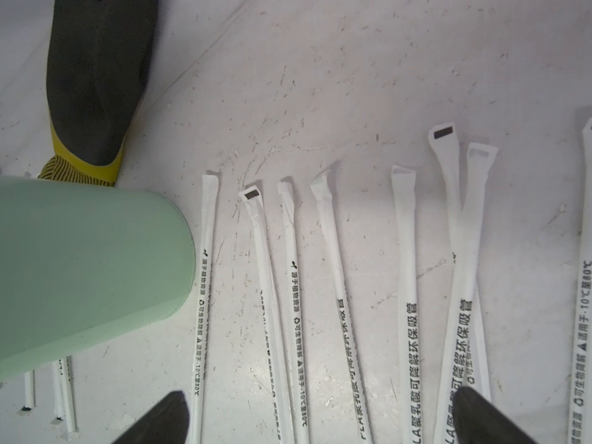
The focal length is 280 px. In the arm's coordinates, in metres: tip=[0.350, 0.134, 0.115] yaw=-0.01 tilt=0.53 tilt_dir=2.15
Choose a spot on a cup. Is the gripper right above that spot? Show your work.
Cup: pixel (30, 277)
Going straight down, the gripper lands at: (364, 321)
Offset right in the image ≈ -0.136 m
Offset up in the image ≈ 0.035 m
Image right, in the arm's axes = (cos(yaw), sin(yaw)) = (cos(-0.01), sin(-0.01)) = (1.000, -0.010)
Image up, in the arm's axes = (-sin(yaw), cos(yaw)) = (0.010, 1.000)
Move = offset right * image right + offset up * image up = -0.136 * (1.000, -0.010) + 0.035 * (0.010, 1.000) = (-0.136, 0.036) m
Goal = tip + move = (0.350, 0.134) + (-0.136, 0.036) = (0.214, 0.170) m
Distance to move = sqrt((-0.136)^2 + 0.036^2) = 0.141 m
Lined up (within 0.02 m)? 0.141 >= 0.02, so no
